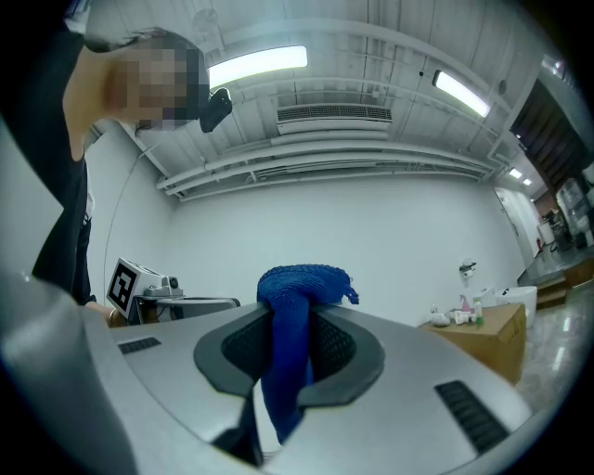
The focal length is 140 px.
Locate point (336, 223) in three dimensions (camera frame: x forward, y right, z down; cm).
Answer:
(152.0, 46.8, -12.8)

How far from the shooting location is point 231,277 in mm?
1389

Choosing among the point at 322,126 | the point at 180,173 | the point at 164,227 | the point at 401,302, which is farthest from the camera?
the point at 164,227

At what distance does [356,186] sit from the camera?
1.720 m

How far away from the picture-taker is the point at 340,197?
1667mm

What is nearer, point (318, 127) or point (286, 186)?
point (318, 127)

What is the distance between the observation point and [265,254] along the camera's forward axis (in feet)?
4.785

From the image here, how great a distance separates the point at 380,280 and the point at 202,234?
2153 mm

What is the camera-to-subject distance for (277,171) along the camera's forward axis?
174.5cm

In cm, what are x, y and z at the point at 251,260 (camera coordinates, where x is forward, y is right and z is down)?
(145.0, -45.4, 27.5)

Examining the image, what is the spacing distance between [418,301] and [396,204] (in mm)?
1166

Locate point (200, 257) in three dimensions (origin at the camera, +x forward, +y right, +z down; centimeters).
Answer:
(153.3, -115.3, 28.4)

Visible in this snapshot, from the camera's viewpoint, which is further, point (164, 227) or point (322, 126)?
point (164, 227)

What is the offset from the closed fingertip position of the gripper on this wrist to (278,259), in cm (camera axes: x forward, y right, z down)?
(131.3, -15.3, 20.2)

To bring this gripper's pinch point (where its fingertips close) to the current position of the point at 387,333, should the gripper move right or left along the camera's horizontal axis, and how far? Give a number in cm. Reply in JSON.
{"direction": "right", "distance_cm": 5.4}

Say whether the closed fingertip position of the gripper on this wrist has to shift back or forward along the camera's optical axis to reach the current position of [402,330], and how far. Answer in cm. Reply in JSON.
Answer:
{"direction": "back", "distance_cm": 5.3}

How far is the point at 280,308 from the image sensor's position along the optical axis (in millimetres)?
83

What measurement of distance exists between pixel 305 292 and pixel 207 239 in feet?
6.264

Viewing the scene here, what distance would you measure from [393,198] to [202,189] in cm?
284.3

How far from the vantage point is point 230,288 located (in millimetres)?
1341

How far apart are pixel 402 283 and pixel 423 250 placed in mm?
507

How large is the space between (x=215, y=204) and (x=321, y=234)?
5.098 ft

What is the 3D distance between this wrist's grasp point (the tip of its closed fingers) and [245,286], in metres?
1.406

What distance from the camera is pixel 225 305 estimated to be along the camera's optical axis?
0.473 ft

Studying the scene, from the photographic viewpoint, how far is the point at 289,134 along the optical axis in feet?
4.450

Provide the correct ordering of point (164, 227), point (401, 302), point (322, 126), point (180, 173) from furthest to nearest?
point (164, 227)
point (180, 173)
point (322, 126)
point (401, 302)

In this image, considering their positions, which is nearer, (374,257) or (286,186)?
(374,257)
